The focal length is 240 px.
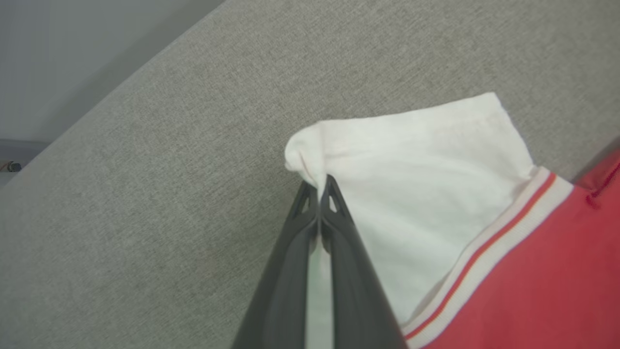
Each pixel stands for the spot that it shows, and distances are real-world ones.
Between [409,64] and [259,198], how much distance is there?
0.113 metres

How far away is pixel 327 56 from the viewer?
0.449 ft

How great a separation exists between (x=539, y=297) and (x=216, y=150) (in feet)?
0.618

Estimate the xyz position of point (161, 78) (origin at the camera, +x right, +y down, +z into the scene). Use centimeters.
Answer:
(-9.6, -5.7, 15.0)

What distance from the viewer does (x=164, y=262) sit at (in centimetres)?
13.3

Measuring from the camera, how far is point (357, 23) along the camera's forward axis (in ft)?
0.453

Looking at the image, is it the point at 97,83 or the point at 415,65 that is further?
the point at 97,83

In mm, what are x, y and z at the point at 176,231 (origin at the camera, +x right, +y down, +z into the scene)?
(-77, 37, 134)

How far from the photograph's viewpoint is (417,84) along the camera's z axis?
130 mm

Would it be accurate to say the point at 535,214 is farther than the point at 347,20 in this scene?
No

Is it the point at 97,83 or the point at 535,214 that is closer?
the point at 535,214

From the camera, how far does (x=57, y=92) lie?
0.335 meters

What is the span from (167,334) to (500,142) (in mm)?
214

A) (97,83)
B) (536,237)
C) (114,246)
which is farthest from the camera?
(97,83)

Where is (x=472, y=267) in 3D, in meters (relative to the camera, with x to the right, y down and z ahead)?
(0.082, 0.051, 0.116)

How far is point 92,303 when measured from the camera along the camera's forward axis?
0.445 feet

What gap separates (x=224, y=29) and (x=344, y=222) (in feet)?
0.471

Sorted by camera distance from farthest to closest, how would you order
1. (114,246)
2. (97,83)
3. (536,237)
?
(97,83) → (114,246) → (536,237)

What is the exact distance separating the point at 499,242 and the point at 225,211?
145mm

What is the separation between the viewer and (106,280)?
0.446 ft

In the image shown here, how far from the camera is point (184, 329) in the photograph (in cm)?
13.0

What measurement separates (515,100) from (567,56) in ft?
0.142

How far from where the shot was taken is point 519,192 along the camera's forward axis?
0.121 metres
